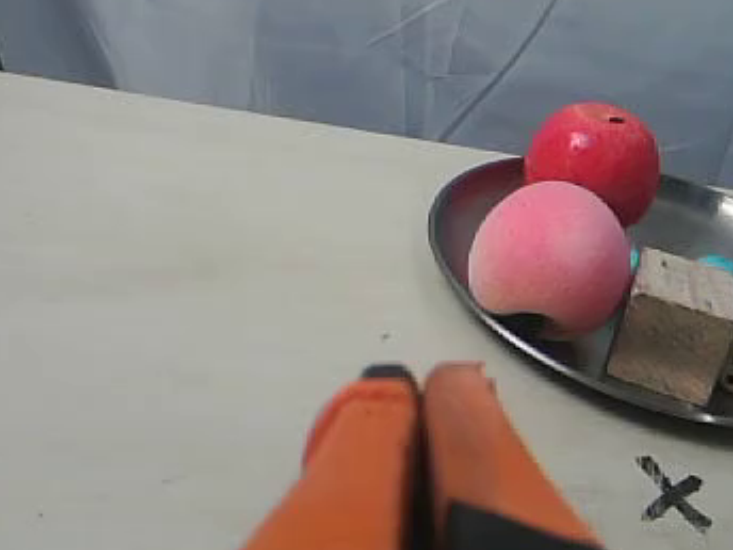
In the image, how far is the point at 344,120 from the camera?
859 mm

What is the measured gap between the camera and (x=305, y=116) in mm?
858

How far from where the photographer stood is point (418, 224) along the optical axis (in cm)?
62.2

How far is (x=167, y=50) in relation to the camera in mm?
835

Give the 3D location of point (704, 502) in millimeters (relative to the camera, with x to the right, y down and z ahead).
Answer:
(144, 96, 457)

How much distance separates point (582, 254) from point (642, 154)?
14.0 cm

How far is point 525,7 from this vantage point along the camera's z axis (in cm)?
80.8

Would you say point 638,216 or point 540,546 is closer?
point 540,546

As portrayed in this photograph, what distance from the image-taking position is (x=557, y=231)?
1.658 feet

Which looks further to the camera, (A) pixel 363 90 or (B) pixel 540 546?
(A) pixel 363 90

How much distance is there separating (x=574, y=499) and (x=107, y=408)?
0.195 metres

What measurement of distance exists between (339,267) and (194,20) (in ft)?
1.127

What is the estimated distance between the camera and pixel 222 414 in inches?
17.78

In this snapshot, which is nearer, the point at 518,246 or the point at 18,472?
the point at 18,472

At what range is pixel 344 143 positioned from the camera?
0.700 meters

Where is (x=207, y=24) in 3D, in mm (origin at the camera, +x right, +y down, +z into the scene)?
(-126, -198, 822)

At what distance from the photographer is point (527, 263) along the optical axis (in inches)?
19.87

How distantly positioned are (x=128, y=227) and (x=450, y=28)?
1.185 ft

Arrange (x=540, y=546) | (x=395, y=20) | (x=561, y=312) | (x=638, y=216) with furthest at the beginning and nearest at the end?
(x=395, y=20)
(x=638, y=216)
(x=561, y=312)
(x=540, y=546)

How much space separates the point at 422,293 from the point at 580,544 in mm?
476

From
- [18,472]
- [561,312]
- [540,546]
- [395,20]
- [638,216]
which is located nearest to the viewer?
[540,546]

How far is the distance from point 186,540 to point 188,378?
0.091 meters

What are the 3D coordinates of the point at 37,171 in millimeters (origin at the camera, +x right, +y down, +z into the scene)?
(-184, -59, 596)
